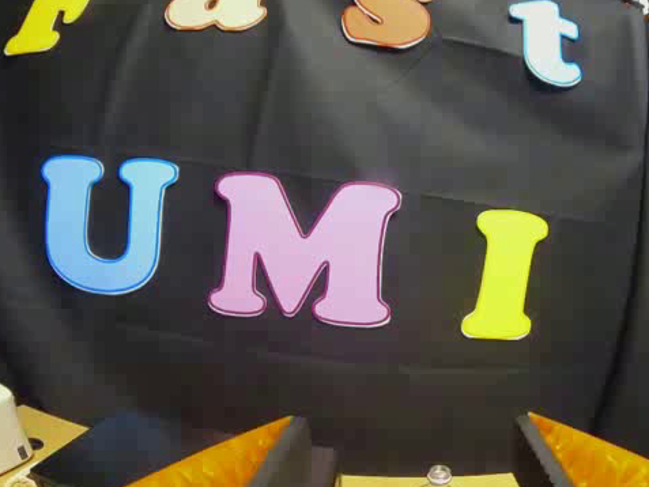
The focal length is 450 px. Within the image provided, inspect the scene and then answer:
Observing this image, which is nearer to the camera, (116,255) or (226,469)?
(226,469)

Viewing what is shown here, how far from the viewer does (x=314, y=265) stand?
0.88m

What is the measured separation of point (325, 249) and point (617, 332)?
738mm

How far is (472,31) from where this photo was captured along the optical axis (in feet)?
2.92

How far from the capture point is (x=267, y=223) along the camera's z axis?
0.88 m

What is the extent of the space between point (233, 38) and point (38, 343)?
0.91 m

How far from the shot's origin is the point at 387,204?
2.896 ft

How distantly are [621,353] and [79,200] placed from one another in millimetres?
1327

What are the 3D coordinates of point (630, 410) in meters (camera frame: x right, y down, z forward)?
(0.716, 0.478, 0.820)

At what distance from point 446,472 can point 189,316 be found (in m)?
0.60

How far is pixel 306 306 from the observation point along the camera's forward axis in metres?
0.88

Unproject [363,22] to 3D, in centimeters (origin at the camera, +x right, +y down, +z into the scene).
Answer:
(6.6, -57.0, 88.9)

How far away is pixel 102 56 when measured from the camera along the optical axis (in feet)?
2.90

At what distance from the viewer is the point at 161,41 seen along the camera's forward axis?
88.3 centimetres

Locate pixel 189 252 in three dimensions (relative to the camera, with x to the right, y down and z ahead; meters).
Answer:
(-0.276, 0.021, 0.881)

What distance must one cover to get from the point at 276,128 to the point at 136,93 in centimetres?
34.7

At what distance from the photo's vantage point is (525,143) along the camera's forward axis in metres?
0.89

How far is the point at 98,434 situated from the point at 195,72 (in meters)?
0.81

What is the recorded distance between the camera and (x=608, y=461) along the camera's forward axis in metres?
0.09

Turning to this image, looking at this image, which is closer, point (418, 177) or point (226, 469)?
point (226, 469)
